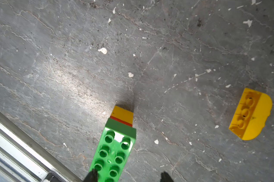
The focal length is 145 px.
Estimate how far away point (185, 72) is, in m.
0.212
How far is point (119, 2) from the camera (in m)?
0.194
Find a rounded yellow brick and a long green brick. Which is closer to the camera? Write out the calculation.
Rounded yellow brick: pixel (251, 114), depth ≈ 19.7 cm
Long green brick: pixel (112, 159), depth ≈ 14.4 cm
Compare the depths: 14.4 < 19.7
Closer to the camera: long green brick
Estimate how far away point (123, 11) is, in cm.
19.7
